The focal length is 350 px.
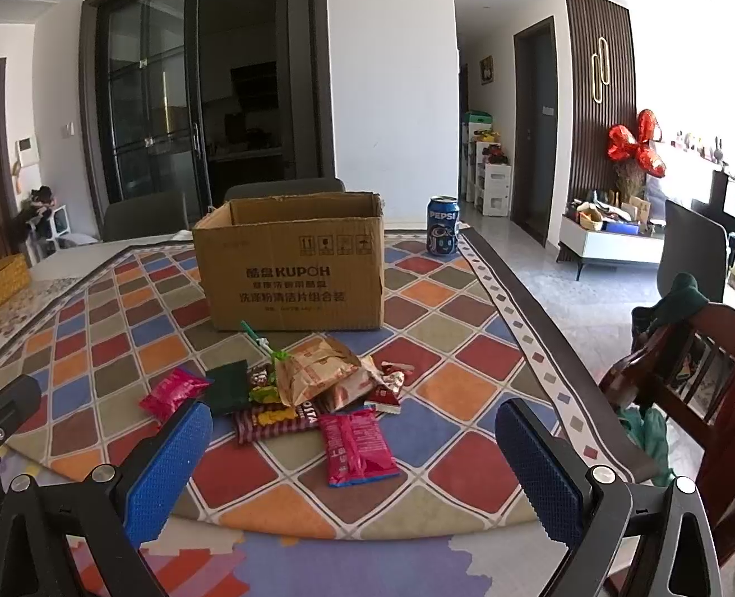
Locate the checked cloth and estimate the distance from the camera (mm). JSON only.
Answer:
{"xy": [461, 354], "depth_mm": 394}

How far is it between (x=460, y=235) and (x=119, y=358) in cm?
71.9

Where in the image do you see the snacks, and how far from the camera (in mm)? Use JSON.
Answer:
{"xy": [291, 393], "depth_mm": 304}

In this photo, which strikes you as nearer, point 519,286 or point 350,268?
point 350,268

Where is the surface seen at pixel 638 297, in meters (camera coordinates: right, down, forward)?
(1.959, -0.008, 1.936)

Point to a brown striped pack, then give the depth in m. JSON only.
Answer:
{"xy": [276, 421], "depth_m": 0.298}

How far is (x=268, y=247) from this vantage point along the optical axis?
380 millimetres

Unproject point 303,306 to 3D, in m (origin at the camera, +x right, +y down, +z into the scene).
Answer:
(-0.079, 0.010, 0.421)

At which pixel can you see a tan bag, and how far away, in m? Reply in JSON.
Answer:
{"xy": [317, 370], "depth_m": 0.312}

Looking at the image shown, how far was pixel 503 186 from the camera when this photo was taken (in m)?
3.43

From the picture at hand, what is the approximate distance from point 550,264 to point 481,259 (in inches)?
85.61

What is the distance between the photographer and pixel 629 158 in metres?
1.92

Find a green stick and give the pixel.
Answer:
(257,340)

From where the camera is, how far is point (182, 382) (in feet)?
1.04

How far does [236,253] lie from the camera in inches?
15.11

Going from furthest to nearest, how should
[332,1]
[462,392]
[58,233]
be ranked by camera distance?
[58,233]
[332,1]
[462,392]

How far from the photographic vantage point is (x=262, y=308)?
1.383ft

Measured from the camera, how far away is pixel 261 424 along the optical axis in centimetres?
29.4

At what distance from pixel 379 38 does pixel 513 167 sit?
2.54 m

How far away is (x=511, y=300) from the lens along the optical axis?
0.50 meters

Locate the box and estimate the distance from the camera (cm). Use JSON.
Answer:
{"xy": [291, 264], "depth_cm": 39.1}

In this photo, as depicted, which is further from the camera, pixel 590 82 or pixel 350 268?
pixel 590 82

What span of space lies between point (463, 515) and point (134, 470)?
22.9 cm
